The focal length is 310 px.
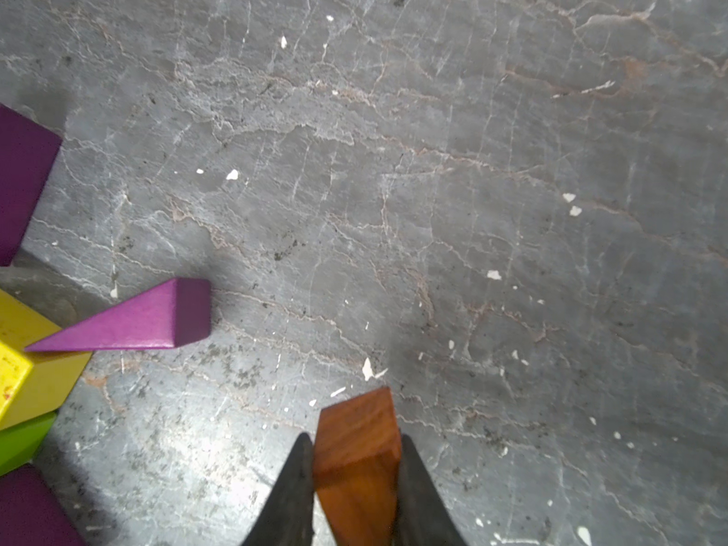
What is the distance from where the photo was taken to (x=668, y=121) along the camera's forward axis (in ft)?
0.520

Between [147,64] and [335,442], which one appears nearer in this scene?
[335,442]

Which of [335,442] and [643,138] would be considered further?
[643,138]

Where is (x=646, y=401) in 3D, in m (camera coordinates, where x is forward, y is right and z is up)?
(0.150, 0.137, -0.058)

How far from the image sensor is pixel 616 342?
0.497ft

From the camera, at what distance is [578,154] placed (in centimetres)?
15.6

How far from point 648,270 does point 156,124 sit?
0.253 metres

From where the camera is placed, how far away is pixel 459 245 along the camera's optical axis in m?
0.151

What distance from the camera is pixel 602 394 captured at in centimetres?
15.0

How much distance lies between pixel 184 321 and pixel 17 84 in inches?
5.77

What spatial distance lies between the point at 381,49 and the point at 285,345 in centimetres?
14.6

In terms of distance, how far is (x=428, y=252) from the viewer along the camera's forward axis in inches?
5.93

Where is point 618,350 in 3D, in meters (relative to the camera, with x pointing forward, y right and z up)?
(0.151, 0.125, -0.035)

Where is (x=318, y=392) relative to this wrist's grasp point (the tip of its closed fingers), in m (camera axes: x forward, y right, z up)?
(0.050, -0.021, -0.002)

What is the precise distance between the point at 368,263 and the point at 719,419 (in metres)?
0.185

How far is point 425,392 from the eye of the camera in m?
0.147

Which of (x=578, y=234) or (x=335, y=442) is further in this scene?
(x=578, y=234)

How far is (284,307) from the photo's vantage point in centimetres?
14.7

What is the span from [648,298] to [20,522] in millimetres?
294

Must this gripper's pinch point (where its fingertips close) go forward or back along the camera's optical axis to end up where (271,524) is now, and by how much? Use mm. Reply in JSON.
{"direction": "back", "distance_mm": 34}

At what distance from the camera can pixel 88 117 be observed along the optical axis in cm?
14.9

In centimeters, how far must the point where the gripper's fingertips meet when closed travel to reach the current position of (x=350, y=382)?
5.1

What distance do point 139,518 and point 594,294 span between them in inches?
9.36

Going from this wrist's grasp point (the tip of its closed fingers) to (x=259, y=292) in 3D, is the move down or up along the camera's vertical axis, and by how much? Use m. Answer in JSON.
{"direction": "up", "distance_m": 0.042}

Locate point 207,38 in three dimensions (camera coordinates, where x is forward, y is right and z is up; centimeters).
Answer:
(15.3, -7.9, 11.0)
